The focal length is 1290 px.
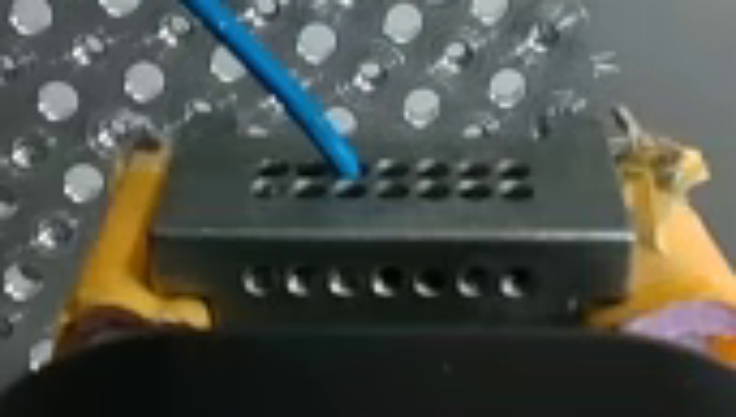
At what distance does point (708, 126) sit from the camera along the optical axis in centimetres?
29.8

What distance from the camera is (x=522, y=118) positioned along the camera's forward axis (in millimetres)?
298

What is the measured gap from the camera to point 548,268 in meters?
0.116

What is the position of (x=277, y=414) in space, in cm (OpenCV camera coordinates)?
(-0.6, 1.3, 8.3)

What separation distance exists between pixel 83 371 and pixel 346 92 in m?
0.211

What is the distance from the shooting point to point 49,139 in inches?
11.64

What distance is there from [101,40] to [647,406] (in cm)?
22.6

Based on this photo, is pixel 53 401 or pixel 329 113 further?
pixel 329 113

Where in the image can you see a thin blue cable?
(234, 45)

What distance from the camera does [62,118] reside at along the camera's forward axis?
294mm

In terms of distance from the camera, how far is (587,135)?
127mm

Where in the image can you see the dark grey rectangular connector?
(376, 229)

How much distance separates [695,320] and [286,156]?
4.1cm

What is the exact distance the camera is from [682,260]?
12.3cm

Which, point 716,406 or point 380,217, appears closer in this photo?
point 716,406

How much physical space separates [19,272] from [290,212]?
0.675ft

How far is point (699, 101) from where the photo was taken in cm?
29.7

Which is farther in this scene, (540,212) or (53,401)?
(540,212)

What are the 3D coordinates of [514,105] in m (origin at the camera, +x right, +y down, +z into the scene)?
(0.034, -0.024, 0.296)
